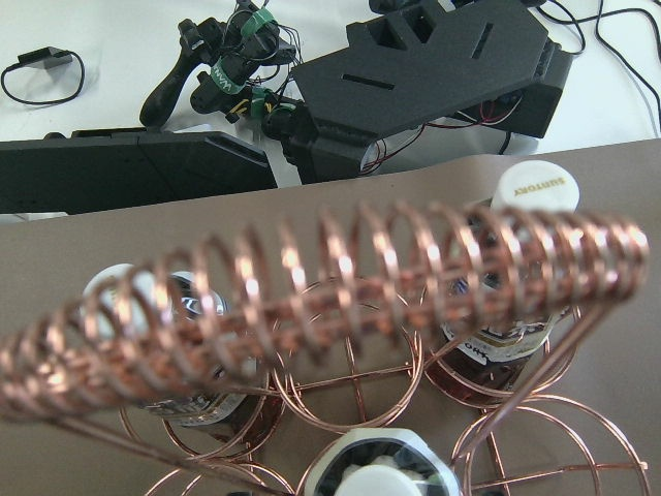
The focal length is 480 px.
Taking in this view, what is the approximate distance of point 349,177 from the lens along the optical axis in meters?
0.449

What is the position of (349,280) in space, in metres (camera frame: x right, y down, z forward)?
(0.003, 0.005, 0.077)

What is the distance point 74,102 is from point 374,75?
43.3 cm

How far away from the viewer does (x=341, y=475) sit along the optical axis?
0.182 m

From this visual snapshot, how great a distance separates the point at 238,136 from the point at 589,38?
0.467 meters

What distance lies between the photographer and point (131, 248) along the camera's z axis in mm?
434

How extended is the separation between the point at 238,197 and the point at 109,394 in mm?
377

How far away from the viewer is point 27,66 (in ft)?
2.141

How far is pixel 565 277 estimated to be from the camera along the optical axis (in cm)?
6.8

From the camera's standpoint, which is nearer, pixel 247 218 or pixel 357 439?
pixel 357 439

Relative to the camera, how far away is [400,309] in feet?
0.249

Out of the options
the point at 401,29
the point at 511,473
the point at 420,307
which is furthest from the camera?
the point at 401,29

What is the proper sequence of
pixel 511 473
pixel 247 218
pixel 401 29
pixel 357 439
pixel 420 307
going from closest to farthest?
pixel 420 307
pixel 357 439
pixel 511 473
pixel 247 218
pixel 401 29

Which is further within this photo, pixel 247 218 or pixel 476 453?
pixel 247 218

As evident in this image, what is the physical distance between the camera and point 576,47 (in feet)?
2.009

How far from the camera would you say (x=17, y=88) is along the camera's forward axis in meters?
0.669

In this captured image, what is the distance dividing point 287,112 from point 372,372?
0.310 meters

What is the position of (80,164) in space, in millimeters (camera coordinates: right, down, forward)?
(-236, -81, 451)

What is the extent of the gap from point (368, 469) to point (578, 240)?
111mm

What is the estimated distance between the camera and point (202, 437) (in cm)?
36.2

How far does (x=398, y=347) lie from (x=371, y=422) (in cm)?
6.2

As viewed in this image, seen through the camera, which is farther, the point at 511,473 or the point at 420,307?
the point at 511,473

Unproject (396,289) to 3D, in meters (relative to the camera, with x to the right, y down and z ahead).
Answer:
(0.011, 0.006, 0.078)
